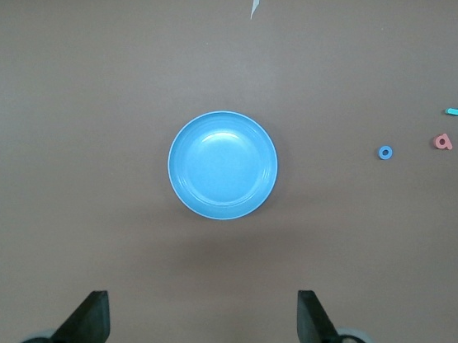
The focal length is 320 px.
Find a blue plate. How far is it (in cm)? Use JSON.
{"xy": [223, 165], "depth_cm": 59.1}
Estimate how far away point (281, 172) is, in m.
0.599
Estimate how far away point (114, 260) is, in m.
0.627
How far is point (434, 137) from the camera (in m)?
0.586
